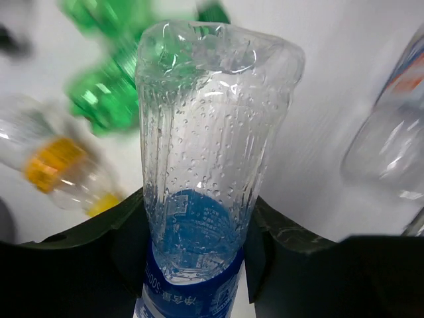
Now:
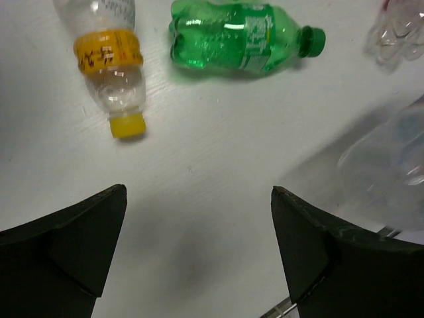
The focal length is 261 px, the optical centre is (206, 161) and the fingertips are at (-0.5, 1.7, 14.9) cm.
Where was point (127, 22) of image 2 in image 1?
[42, 138]
